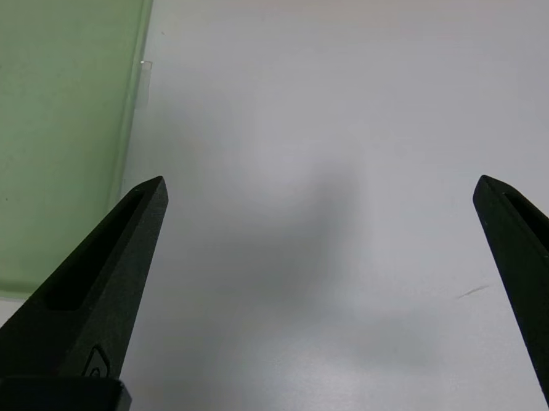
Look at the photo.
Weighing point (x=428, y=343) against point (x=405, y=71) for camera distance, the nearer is point (x=428, y=343).
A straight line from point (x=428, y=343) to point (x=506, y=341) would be 45 mm long.
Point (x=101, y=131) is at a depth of 229 mm.
